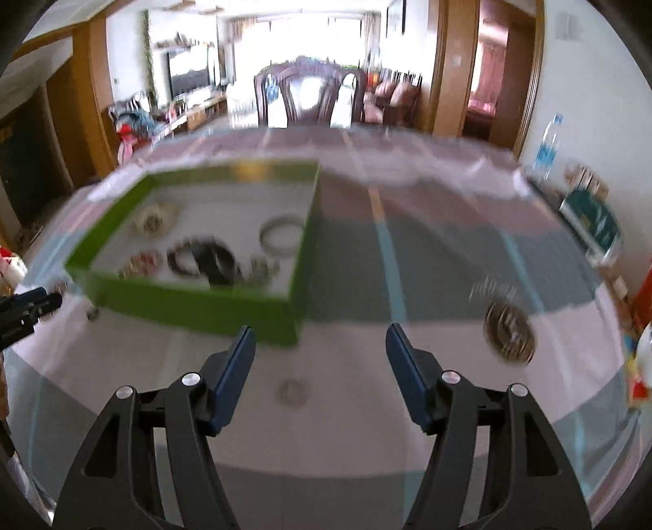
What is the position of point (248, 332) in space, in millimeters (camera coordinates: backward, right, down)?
(-104, -32, 30)

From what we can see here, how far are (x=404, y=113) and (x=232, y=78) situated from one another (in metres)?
4.288

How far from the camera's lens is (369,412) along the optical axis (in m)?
0.166

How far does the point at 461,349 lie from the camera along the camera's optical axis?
200 millimetres

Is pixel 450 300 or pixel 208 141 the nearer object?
pixel 450 300

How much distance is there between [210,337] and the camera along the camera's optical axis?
0.207 meters

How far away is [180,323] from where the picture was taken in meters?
0.197

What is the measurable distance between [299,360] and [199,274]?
14.7cm

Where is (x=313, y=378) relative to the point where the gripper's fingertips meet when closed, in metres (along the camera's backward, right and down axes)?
(-0.057, -0.008, 0.054)

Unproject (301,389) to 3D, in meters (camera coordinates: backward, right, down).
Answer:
(-0.180, -0.016, 0.097)

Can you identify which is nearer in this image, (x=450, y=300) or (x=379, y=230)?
(x=450, y=300)

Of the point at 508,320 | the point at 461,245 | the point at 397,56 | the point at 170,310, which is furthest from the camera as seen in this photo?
the point at 397,56

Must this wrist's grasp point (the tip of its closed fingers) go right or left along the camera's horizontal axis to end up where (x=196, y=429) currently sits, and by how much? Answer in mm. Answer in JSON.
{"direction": "left", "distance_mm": 35}

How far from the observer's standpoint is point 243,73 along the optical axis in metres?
4.063

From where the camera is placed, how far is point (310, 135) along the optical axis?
0.579m

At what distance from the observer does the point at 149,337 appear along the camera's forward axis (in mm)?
200

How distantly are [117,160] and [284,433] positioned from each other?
347.2cm

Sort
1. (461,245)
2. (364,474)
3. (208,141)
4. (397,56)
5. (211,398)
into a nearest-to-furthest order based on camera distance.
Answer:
(211,398) → (364,474) → (461,245) → (208,141) → (397,56)

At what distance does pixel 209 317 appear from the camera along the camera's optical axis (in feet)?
0.585

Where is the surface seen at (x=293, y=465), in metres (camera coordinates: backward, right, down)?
(-0.137, -0.020, 0.143)

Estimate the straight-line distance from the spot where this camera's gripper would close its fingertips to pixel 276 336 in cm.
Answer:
7.0

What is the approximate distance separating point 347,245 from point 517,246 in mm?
265

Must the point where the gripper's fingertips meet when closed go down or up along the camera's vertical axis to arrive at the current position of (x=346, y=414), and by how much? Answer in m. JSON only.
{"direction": "down", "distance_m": 0.076}

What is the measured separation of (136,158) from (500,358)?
91.9 cm

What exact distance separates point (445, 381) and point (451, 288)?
0.676 feet

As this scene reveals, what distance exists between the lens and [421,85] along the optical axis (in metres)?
1.786

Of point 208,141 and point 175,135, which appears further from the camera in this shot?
point 175,135
